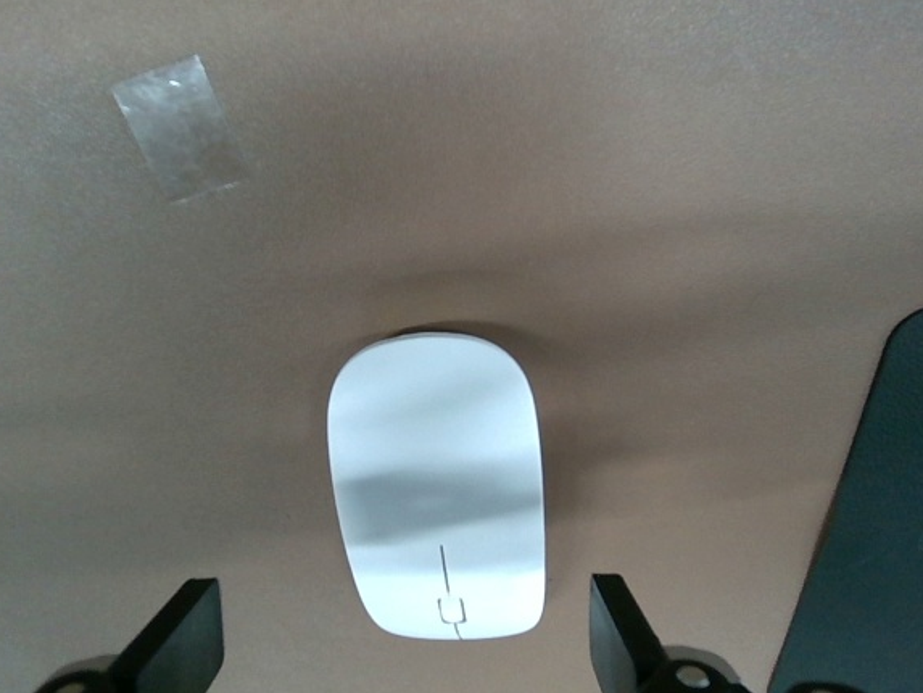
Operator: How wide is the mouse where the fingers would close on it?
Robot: Around 5.9 cm across.
